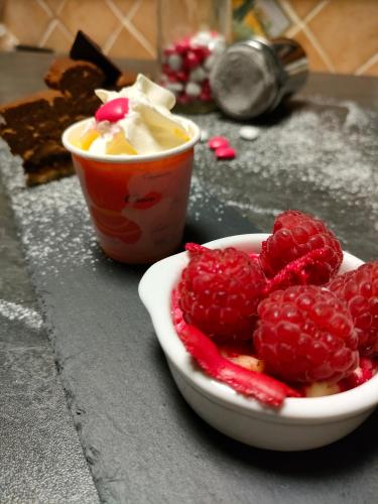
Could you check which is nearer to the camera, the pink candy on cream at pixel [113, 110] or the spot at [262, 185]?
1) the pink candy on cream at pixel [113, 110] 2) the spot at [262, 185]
1
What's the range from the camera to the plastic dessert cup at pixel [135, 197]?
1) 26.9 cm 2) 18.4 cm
1
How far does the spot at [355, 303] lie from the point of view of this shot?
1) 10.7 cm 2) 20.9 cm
2
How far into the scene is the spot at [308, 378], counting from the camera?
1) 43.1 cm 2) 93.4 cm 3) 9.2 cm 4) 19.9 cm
4
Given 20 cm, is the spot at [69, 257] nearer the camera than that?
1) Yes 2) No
2
